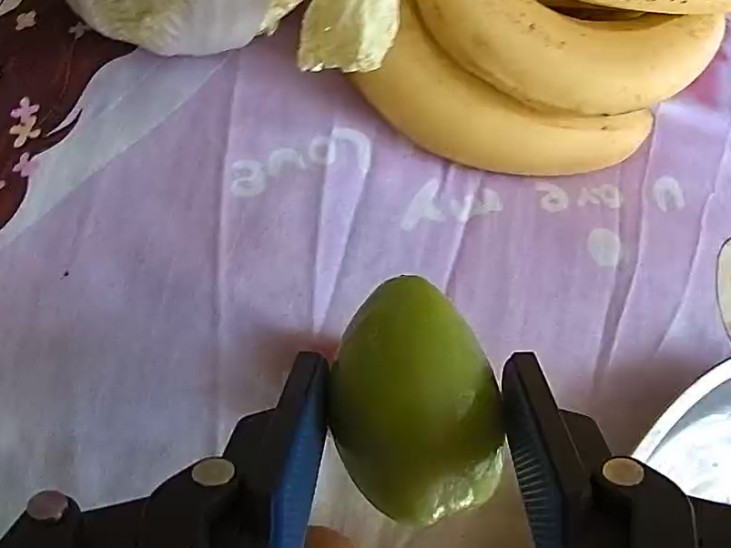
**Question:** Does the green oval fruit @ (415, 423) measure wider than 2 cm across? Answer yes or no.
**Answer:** Yes.

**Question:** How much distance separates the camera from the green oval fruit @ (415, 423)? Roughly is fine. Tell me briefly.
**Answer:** The estimated depth of the green oval fruit @ (415, 423) from the camera is 10 cm.

